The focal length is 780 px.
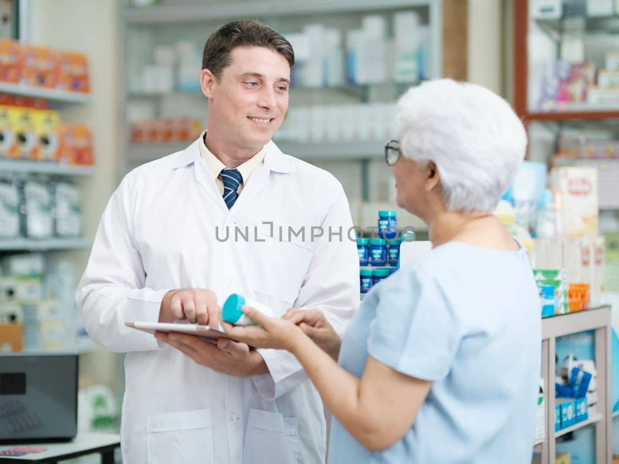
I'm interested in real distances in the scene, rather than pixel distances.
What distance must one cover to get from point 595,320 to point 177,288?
155cm

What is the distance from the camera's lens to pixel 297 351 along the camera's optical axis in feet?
4.59

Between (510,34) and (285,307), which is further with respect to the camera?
(510,34)

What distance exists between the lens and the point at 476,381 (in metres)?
1.31

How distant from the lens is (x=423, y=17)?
14.6 ft

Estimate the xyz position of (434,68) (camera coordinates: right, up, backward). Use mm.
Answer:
(695, 908, -4336)

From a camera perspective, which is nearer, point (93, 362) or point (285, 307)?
point (285, 307)

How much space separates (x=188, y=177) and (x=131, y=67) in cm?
336

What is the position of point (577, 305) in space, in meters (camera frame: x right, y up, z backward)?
(0.91, -0.25, -2.64)

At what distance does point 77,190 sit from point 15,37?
1.15 m

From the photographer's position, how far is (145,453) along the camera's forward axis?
73.8 inches

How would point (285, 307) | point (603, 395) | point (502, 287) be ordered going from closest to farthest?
1. point (502, 287)
2. point (285, 307)
3. point (603, 395)

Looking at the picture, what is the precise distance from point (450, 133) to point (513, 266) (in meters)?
0.26

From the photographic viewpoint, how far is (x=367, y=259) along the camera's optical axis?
2230 mm

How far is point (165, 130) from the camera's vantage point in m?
5.03

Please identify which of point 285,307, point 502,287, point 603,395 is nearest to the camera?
point 502,287

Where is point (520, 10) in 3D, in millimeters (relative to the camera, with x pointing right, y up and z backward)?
(1232, 1293, -4544)

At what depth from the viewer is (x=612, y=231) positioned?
4646 mm

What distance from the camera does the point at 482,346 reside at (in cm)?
129

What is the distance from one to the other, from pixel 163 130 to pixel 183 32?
694 mm

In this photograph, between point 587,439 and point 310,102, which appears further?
point 310,102

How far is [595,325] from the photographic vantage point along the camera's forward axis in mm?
2713

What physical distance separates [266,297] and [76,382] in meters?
0.93
